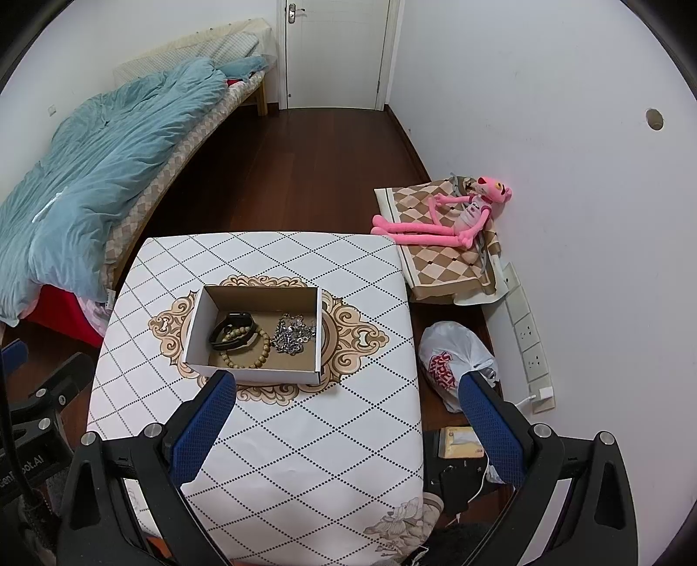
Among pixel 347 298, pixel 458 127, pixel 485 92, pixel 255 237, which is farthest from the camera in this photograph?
pixel 458 127

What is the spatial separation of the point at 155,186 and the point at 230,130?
146.2 centimetres

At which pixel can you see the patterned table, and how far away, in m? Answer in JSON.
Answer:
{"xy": [314, 444], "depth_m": 0.318}

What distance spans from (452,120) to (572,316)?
0.96m

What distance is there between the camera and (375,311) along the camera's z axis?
1.413 feet

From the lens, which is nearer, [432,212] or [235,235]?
[235,235]

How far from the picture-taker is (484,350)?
693 mm

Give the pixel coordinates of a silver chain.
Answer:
[294,335]

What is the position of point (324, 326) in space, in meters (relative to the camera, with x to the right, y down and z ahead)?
(-0.035, 0.047, 0.411)

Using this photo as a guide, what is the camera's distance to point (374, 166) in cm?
144.8

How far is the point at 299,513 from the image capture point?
0.26 meters

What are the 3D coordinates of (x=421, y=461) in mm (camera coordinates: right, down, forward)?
(104, 230, 312)

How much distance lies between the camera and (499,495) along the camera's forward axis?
22.73 inches

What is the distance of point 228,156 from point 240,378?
5.344ft

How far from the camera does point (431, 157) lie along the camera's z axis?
124.2 cm

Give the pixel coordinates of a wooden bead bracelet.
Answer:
(248, 357)

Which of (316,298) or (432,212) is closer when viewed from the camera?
(316,298)

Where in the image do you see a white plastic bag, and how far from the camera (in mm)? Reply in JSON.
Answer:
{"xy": [453, 357], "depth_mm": 682}

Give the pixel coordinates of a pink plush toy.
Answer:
(453, 218)

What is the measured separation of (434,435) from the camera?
27.02 inches

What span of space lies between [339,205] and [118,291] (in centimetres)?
100.1

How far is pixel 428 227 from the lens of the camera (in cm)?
83.3

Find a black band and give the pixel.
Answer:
(233,329)
